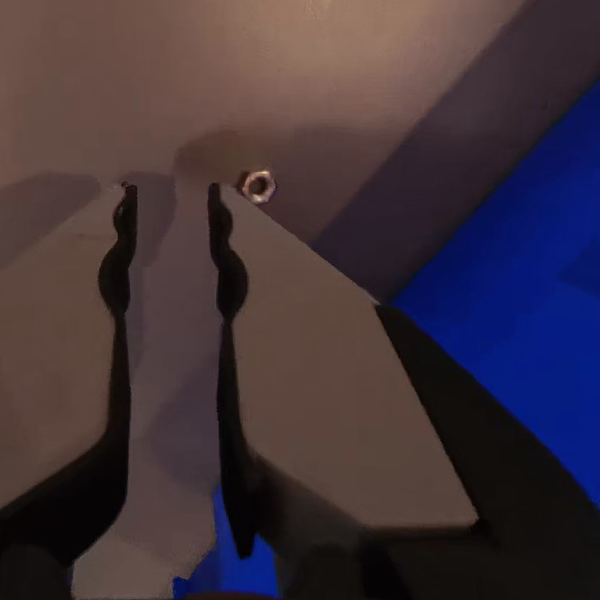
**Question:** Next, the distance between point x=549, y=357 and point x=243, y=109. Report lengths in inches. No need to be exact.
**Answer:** about 4 in

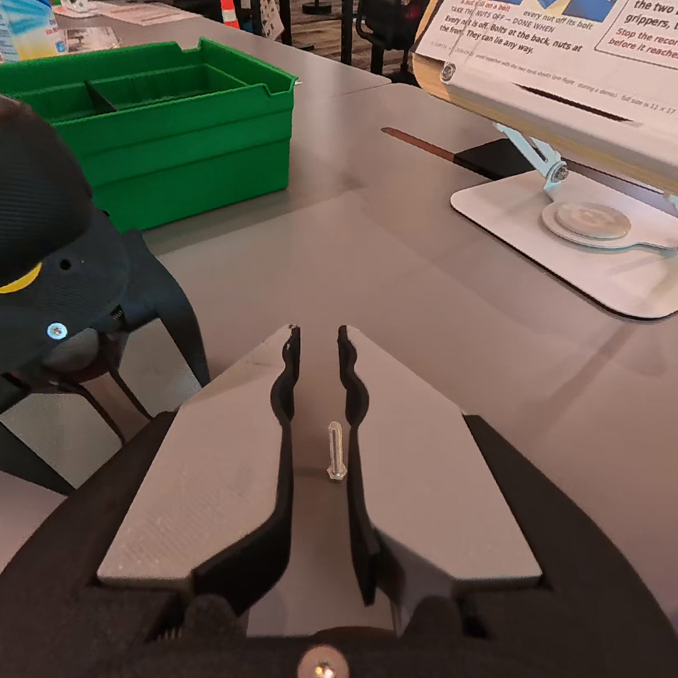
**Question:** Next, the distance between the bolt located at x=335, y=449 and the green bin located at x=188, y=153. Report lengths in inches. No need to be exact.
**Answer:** about 12 in

